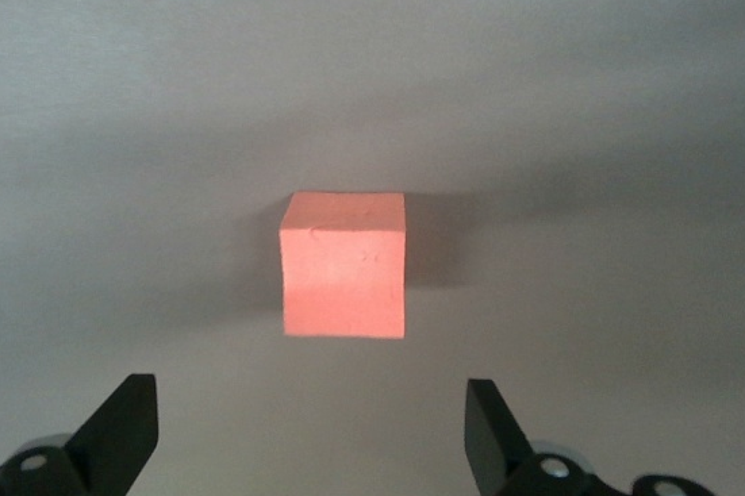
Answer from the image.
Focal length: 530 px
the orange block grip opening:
0.059 meters
